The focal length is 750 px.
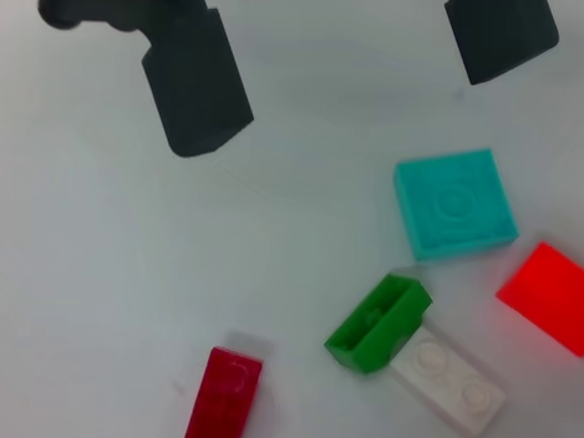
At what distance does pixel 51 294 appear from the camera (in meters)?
0.234

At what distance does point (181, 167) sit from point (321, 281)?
0.202 ft

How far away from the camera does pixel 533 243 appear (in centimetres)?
24.9

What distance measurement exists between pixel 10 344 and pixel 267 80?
0.403 feet

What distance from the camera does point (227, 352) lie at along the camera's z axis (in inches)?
8.62

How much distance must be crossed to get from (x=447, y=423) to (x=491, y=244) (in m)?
0.057

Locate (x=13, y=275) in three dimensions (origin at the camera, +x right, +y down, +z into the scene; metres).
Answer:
(-0.087, 0.018, 0.236)

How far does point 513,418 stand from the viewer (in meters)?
0.226

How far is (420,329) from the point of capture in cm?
22.7

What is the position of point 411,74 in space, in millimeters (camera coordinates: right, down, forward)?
(43, -52, 273)

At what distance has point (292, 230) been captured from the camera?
9.70 inches

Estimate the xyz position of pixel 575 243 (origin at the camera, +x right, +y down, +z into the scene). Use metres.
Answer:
(0.093, 0.008, 0.250)

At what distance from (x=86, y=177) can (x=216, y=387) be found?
0.085 m

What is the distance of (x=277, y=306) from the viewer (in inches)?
9.30

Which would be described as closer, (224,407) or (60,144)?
(224,407)

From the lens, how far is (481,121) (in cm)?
26.6

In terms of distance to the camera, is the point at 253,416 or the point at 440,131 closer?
the point at 253,416

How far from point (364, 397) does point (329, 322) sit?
0.082 ft

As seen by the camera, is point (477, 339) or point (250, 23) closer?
point (477, 339)

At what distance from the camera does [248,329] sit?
233 mm

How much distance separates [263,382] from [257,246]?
0.144 ft
